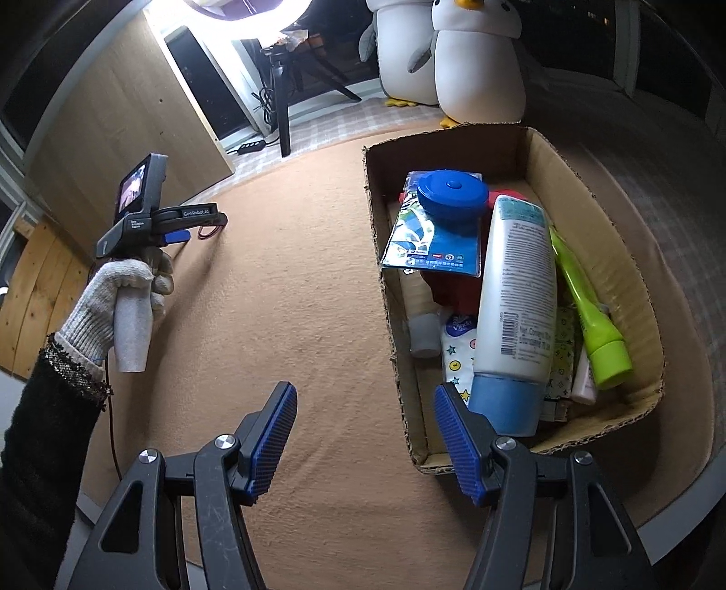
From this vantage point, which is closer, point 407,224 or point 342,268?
point 407,224

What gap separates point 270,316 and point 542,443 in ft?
0.81

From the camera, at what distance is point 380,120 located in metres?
0.37

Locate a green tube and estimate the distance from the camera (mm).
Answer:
(586, 300), 134 mm

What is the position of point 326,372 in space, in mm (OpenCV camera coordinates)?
(-30, 46, 221)

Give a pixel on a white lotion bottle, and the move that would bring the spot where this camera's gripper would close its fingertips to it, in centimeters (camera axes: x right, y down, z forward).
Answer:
(515,291), offset (7.9, -4.9, 0.4)

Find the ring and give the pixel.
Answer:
(211, 233)

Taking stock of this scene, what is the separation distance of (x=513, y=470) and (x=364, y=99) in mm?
577

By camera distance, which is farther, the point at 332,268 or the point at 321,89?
the point at 321,89

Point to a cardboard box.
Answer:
[604,227]

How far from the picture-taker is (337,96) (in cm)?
42.5

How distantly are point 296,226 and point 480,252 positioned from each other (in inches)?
8.45

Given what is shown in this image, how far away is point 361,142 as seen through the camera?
342 millimetres

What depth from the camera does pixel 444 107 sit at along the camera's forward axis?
280 mm

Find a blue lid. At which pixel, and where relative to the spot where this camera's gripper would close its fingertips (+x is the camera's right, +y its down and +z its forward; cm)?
(452, 198), offset (5.5, -11.1, 3.2)

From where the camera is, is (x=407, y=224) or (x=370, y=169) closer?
(x=407, y=224)

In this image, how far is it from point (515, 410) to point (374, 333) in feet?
0.42

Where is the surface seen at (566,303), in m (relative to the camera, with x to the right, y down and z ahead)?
(0.143, -0.008, 0.161)

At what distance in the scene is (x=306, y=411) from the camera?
212mm

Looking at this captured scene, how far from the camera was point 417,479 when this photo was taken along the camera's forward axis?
0.556 feet

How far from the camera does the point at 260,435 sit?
0.08 metres

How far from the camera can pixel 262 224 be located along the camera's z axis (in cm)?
32.3
